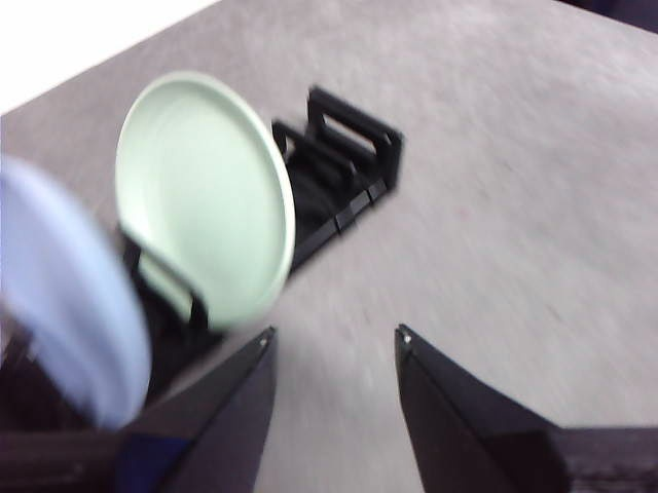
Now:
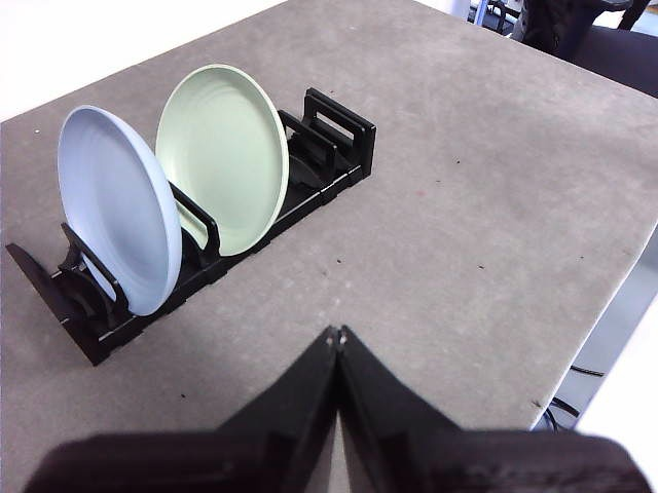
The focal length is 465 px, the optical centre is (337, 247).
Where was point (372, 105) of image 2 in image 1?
[391, 97]
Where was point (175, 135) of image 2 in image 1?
[139, 165]
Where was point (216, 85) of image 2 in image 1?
[184, 101]
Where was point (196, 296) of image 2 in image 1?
[182, 382]
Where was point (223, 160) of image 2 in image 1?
[204, 198]
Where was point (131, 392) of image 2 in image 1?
out of view
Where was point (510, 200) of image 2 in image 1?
[581, 216]
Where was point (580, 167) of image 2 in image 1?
out of view
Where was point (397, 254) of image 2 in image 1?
[442, 303]
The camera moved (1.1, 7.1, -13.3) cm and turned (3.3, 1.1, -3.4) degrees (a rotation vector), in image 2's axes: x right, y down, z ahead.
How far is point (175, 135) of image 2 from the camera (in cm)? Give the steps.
In image 1: (139, 165)
Lens distortion: small
With the camera's turn undone = (139, 165) rotated by (-3.3, -1.1, 3.4) degrees = (135, 180)
Shift in y = 180 - 135 = 45 px
Pixels from centre = 180 - 247 = -67 px
Depth = (focal length · move down - pixels from centre · move ahead) / shift = (465 · 7.1 - (-67) · (-13.3)) / 45 = (3301.5 - 891.1) / 45 = 2410.4 / 45 = 53.6 cm
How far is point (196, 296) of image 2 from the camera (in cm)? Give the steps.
In image 1: (182, 382)
Lens distortion: small
With the camera's turn undone = (182, 382) rotated by (-3.3, -1.1, 3.4) degrees = (160, 403)
Shift in y = 403 - 296 = 107 px
Pixels from centre = 403 - 247 = 156 px
Depth = (focal length · move down - pixels from centre · move ahead) / shift = (465 · 7.1 - 156 · (-13.3)) / 107 = (3301.5 - (-2074.8)) / 107 = 5376.3 / 107 = 50.2 cm
